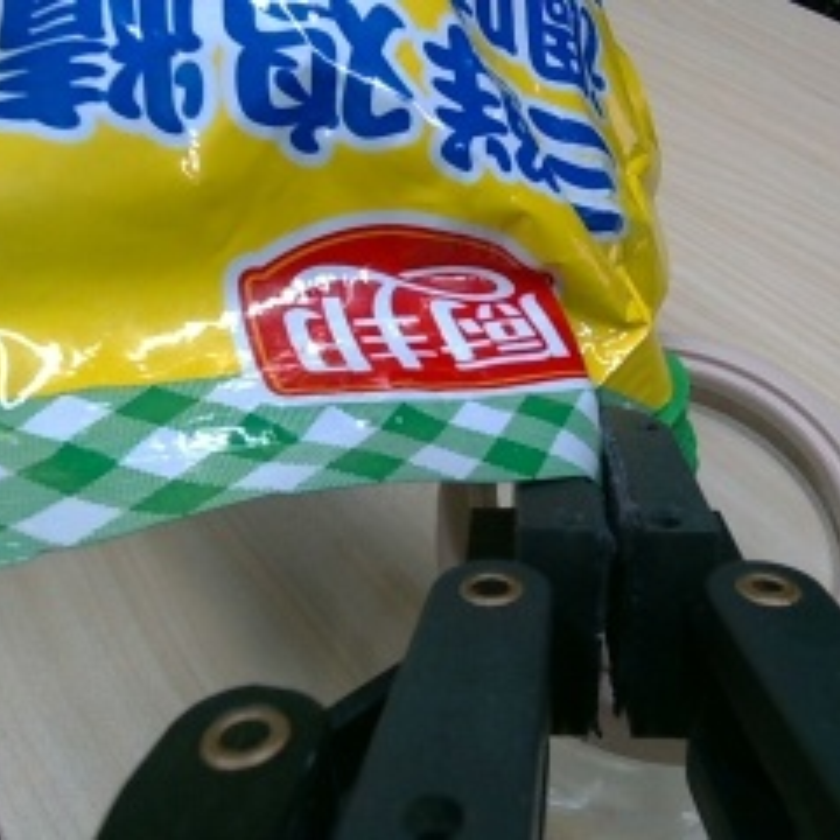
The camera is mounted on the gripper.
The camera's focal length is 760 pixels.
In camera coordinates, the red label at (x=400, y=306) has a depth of 9.4 cm.
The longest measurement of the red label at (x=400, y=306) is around 3.9 cm.
